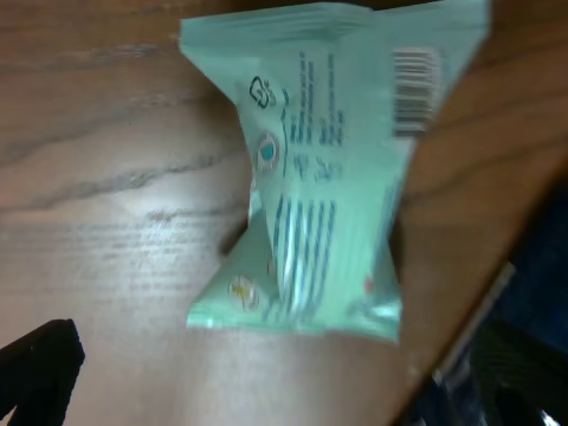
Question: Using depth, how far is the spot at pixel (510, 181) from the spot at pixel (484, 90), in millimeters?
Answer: 38 millimeters.

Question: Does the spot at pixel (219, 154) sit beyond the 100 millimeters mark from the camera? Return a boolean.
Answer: True

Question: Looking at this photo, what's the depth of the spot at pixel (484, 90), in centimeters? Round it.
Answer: 13 centimeters.

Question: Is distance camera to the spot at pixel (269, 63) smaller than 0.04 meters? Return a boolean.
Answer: False

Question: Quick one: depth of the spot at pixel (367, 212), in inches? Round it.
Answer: 4 inches.

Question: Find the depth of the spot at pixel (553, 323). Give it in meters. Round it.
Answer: 0.13 meters.

